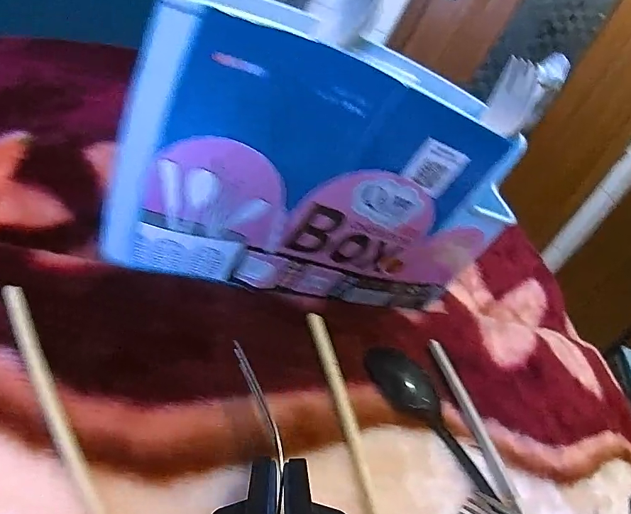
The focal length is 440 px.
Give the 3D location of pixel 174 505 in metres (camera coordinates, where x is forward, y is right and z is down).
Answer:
(0.108, -0.041, 0.071)

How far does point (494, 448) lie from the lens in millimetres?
177

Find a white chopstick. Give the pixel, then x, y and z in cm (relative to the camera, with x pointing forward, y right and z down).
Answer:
(473,430), at (18.4, 7.6, 7.7)

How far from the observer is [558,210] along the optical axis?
140.9 centimetres

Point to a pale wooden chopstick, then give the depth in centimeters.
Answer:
(58, 416), 10.9 centimeters

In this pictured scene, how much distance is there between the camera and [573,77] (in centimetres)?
119.2

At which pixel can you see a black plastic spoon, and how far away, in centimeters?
(410,395), 17.8 centimeters

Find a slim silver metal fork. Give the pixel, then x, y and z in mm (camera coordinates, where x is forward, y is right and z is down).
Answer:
(258,399), at (148, -20, 50)

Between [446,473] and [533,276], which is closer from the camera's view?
[446,473]

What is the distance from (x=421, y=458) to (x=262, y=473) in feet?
0.282

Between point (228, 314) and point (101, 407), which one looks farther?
point (228, 314)

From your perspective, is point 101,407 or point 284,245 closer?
point 101,407

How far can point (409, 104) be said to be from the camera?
0.457 ft

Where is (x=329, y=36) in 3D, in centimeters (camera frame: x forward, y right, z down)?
(16.7, 0.7, -9.3)

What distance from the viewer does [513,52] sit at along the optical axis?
122.2cm

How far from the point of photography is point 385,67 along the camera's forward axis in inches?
7.96

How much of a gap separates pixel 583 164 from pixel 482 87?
431 millimetres

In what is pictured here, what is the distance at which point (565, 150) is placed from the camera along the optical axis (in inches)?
51.78

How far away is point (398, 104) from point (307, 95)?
0.030m

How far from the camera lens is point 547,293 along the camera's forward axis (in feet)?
1.218

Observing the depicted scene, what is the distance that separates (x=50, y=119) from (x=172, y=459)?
232 millimetres
